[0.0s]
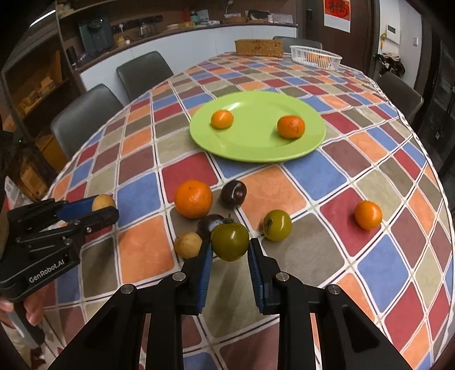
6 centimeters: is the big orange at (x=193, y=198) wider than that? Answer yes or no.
no
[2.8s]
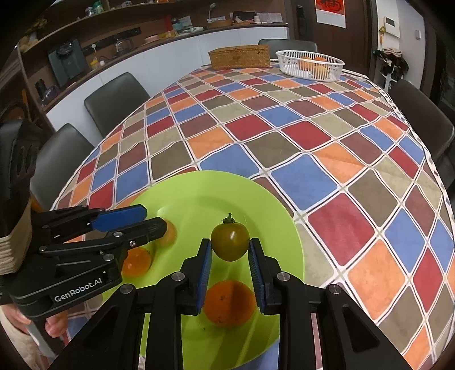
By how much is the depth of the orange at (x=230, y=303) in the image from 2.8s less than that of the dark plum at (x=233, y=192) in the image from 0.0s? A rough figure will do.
7 centimeters
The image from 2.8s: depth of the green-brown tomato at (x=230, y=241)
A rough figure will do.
about 11 centimeters
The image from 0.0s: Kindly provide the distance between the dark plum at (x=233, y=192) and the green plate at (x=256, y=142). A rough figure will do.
about 10 centimeters
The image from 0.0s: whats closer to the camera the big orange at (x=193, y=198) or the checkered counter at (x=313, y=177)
the big orange
